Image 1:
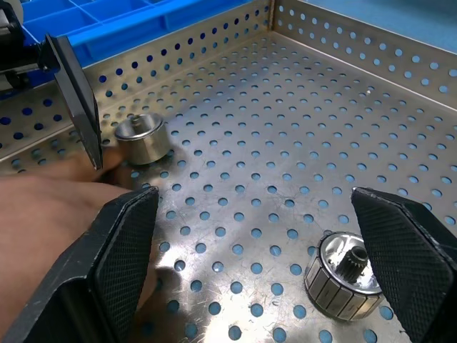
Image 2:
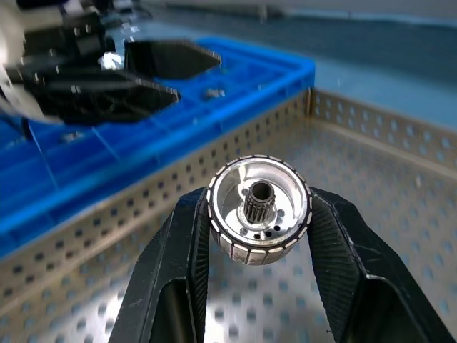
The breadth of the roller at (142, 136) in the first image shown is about 0.034 m.
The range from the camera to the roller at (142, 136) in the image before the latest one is 0.186 m.
